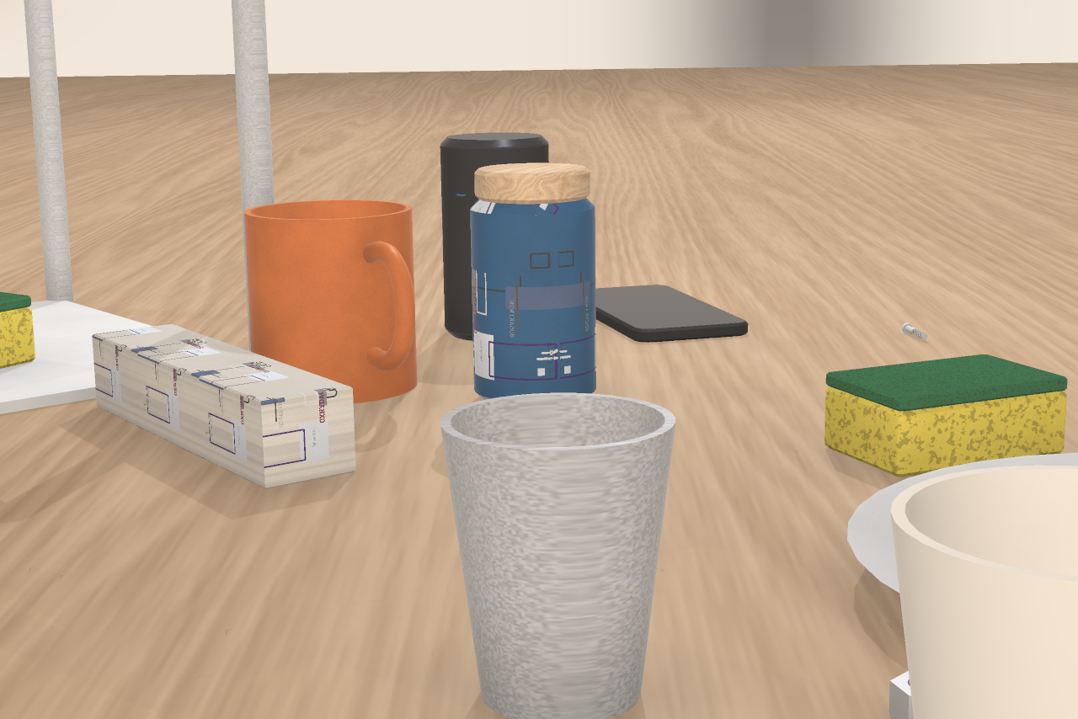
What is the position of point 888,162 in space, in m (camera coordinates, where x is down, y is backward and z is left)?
(-0.245, -2.096, -0.434)

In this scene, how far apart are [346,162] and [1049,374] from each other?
1.56 m

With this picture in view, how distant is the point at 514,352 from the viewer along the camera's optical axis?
0.84m

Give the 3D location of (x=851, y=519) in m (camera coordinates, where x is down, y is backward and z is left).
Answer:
(0.058, -0.606, -0.113)

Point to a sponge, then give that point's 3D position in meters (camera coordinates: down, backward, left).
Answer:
(944, 412), at (0.023, -0.723, -0.174)

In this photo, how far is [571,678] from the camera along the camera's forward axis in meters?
0.47

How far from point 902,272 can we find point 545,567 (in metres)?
0.85

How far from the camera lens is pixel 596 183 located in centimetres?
190.2

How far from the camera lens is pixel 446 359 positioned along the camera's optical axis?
0.98 metres

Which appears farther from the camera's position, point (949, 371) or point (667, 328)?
point (667, 328)

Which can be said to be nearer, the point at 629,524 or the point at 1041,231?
the point at 629,524

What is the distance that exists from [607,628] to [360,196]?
1.38 m

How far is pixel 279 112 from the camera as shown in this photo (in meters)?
3.27

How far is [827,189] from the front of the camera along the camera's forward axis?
181.9 cm

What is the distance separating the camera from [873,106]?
3.19 meters

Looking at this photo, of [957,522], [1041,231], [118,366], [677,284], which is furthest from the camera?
[1041,231]

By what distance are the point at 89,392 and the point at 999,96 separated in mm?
2877

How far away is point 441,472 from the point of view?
2.426 ft

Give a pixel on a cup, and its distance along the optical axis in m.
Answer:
(559, 545), 0.461 m
